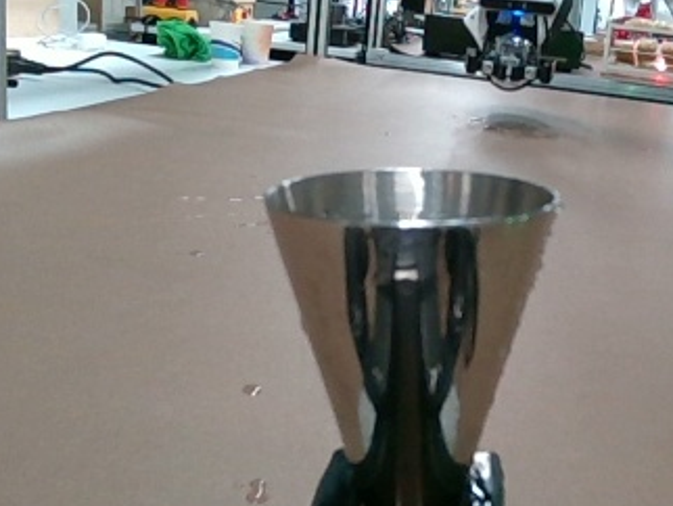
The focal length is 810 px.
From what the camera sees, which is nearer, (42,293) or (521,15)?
(42,293)

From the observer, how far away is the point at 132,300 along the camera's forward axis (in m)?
0.428

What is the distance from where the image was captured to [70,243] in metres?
0.506

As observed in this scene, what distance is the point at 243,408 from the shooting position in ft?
1.081

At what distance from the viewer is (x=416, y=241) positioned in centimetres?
10.7

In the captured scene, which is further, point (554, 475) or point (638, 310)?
point (638, 310)

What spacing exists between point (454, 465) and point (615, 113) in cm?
141.7

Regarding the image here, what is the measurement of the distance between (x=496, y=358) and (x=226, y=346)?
275mm

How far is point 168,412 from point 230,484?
0.054 meters

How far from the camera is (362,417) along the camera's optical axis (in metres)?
0.124

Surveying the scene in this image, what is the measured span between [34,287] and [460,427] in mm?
357

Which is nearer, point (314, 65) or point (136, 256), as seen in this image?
point (136, 256)

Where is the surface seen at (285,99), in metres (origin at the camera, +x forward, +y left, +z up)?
(1.188, 0.071, 0.222)

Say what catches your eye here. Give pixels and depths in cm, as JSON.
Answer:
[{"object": "shiny metal cone cup", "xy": [408, 314], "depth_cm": 11.2}]

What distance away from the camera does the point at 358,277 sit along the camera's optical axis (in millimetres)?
112

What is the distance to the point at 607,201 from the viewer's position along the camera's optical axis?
0.735 metres

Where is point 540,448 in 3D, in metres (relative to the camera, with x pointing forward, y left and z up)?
(0.309, -0.079, -0.076)

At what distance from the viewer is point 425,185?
14.7 cm
